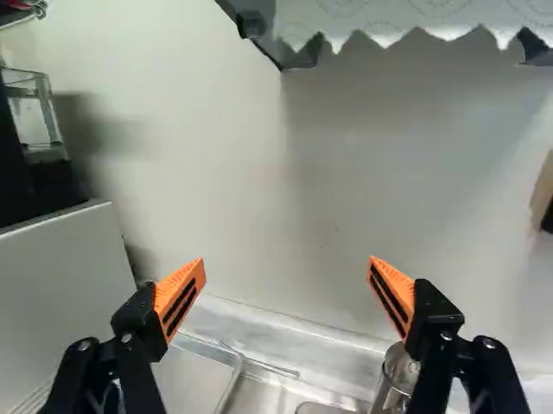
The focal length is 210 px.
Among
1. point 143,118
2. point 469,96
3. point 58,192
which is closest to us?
point 469,96

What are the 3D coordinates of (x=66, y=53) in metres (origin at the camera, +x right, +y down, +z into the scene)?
(-0.400, -0.298, 0.360)

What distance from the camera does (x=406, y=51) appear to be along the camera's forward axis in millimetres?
232

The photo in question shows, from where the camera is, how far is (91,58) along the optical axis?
1.145ft

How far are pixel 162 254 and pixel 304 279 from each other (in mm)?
325

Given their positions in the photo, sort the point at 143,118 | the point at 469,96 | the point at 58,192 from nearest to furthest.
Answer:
the point at 469,96 < the point at 58,192 < the point at 143,118

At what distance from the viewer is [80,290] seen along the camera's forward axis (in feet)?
1.056

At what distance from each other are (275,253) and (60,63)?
1.774ft

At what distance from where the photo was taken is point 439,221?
0.283m

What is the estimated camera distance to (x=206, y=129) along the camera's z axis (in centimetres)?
33.4

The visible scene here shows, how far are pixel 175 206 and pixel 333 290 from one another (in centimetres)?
33.8

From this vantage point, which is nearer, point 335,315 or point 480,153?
point 480,153

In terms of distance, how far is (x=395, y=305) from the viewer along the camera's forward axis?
0.444 feet

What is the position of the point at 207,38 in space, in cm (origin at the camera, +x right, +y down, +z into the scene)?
(-10.8, -25.1, 28.7)

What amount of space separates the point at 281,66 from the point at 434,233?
30.8 centimetres

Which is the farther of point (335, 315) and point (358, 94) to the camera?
point (335, 315)

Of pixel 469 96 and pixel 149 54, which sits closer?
pixel 469 96

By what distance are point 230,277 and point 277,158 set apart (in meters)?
0.264

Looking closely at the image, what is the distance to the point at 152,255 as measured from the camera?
47.4cm

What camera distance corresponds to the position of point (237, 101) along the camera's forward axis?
30.5 cm

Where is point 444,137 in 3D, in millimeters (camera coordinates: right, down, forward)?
(196, -96, 250)

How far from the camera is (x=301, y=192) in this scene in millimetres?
325

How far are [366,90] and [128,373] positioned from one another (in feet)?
1.077
